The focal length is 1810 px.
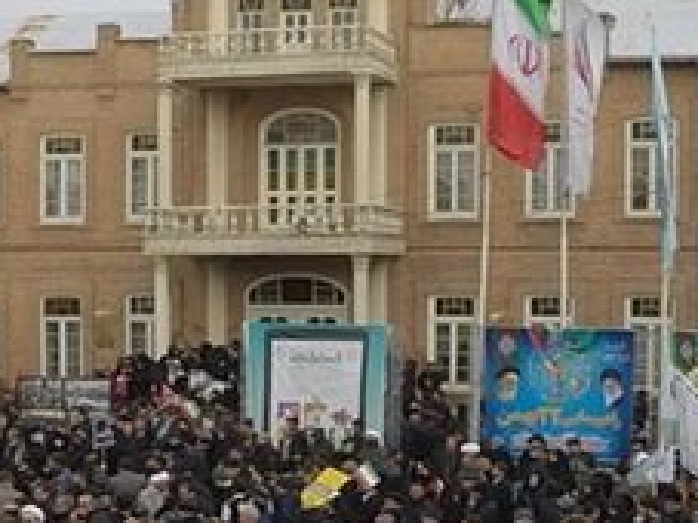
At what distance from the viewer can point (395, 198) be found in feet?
125

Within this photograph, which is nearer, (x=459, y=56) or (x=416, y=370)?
(x=416, y=370)

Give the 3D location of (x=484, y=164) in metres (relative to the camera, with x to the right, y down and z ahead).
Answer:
(2.76, -1.97, 37.15)

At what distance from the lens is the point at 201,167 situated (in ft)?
127

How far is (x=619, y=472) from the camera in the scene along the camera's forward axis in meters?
21.3

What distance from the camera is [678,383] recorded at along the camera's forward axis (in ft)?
57.7

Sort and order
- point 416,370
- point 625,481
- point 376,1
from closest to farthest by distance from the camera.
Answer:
point 625,481
point 416,370
point 376,1

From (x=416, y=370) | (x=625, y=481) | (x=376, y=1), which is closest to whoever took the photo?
(x=625, y=481)

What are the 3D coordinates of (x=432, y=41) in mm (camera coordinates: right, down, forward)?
(1723, -4539, 37944)

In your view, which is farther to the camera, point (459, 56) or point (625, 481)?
point (459, 56)

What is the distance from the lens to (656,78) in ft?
85.6

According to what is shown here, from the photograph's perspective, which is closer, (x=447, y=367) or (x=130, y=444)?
(x=130, y=444)

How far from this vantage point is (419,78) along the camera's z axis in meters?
38.0

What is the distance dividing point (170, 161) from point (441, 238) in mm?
5873

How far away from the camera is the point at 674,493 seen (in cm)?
1747

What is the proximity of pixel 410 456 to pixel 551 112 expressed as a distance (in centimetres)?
1533

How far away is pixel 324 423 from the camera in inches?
891

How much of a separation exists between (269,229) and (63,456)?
15479 millimetres

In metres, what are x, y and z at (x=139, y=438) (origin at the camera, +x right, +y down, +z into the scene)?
(-2.65, 2.24, 22.89)

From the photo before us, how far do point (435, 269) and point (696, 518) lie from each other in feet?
71.7

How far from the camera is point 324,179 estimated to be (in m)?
38.8

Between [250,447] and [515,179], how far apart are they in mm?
17334

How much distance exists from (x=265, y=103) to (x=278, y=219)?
2.87 m
